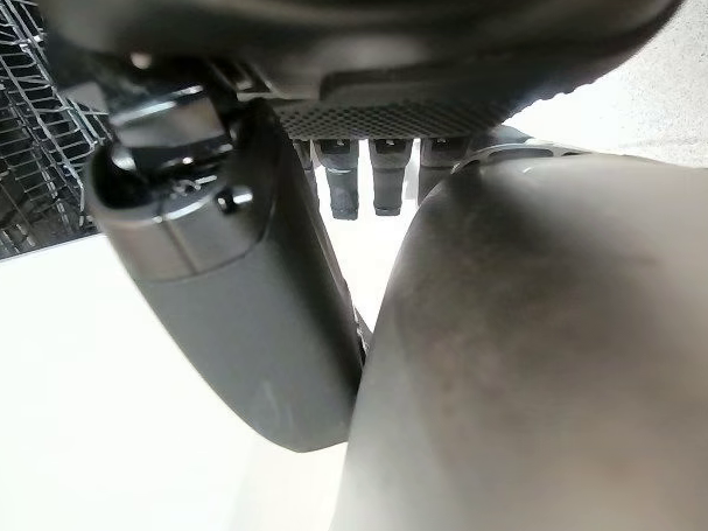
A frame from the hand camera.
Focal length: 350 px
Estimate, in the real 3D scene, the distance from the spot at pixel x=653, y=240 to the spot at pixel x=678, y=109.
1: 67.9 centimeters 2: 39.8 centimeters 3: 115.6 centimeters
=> 1
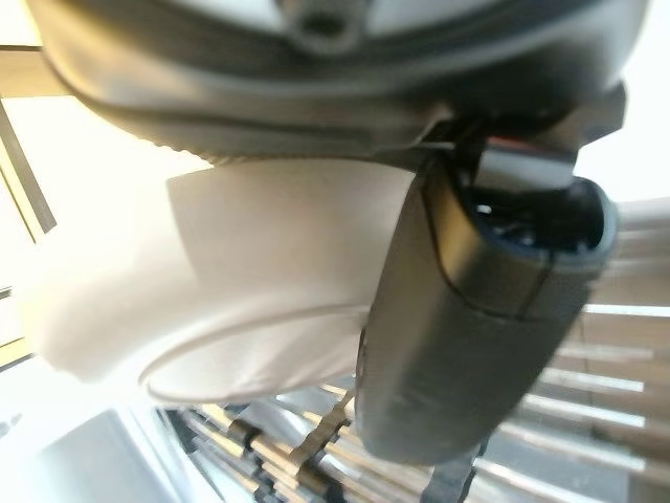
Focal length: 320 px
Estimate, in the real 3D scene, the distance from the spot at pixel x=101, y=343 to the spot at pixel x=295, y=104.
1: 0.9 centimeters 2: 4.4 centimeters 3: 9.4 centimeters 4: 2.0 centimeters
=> 3
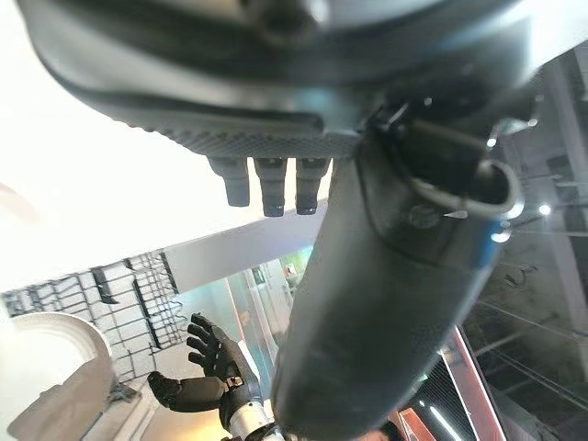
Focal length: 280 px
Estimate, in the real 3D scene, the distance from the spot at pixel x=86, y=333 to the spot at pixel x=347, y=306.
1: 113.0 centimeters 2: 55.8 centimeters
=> 2
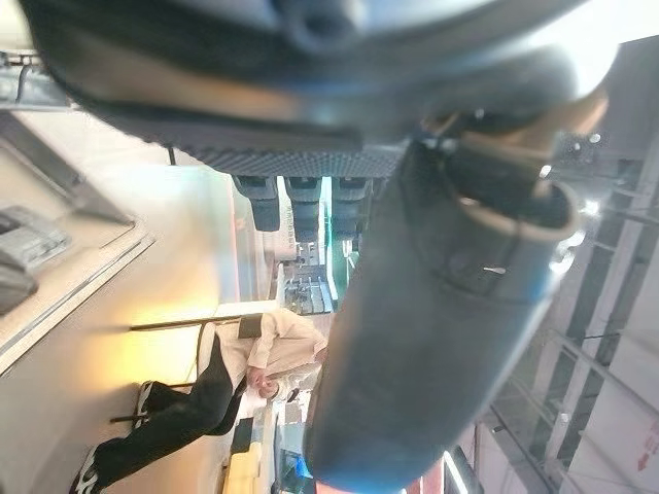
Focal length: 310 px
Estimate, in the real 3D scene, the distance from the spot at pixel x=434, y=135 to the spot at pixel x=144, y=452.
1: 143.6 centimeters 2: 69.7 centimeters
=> 1
